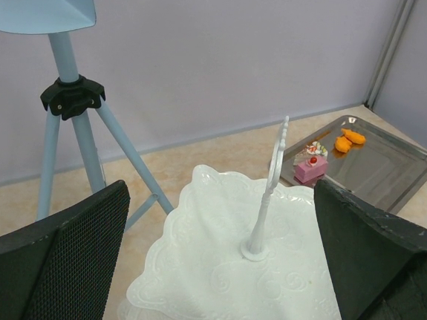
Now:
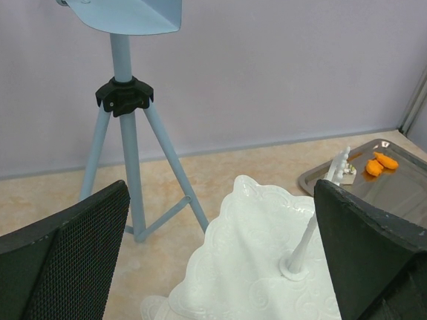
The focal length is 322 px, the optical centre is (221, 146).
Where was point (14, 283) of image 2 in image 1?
on the gripper
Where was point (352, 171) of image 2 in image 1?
[322, 151]
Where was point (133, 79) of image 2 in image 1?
[80, 77]
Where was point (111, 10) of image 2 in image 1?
[19, 7]
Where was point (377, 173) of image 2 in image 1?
[346, 149]
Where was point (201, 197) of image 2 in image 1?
[173, 191]
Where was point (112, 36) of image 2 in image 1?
[50, 34]
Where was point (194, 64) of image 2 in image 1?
[152, 55]
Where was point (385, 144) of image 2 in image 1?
[351, 120]
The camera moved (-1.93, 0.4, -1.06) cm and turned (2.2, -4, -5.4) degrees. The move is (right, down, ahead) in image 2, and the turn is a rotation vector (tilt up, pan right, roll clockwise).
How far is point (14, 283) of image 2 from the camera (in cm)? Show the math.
Same point in image 1: it moves with the camera, so can't triangulate
Depth by eye ≈ 6.8 cm
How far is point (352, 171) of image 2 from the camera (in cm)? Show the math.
Same point in image 1: (322, 151)
Lens distortion: small
Without the rotation = (322, 151) rotated by (-2.2, 4, 5.4) degrees = (346, 174)
Parallax in x = 346 - 352 = -6 px, too small to triangulate
Depth by eye ≈ 70.8 cm
